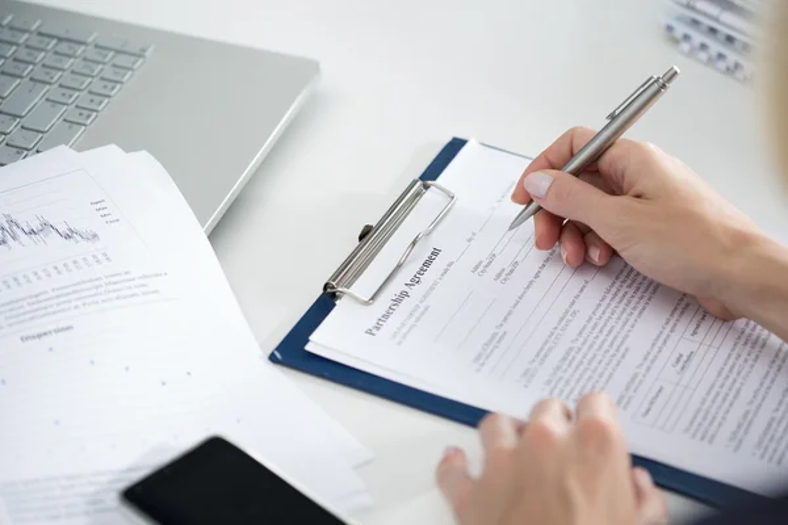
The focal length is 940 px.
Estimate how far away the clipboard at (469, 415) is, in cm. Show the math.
Edges: (452, 137), (750, 500)
Real size ≈ 36.3 cm
Apparent size = sqrt((750 - 452)^2 + (500 - 137)^2) = 470 px
Depth = focal length * real size / apparent size = 940 * 36.3 / 470 = 72.6 cm
